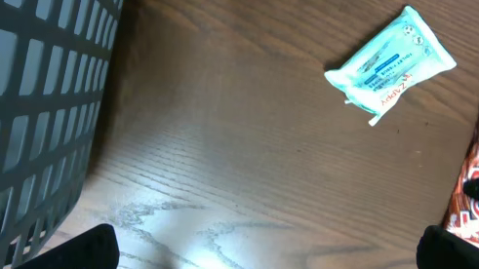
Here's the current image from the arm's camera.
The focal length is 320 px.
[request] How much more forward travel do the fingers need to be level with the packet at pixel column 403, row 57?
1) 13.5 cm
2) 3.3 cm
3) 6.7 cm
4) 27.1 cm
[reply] 4
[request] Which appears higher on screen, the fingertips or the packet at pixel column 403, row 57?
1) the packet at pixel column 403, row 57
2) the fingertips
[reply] 1
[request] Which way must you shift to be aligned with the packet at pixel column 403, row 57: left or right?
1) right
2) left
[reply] 1
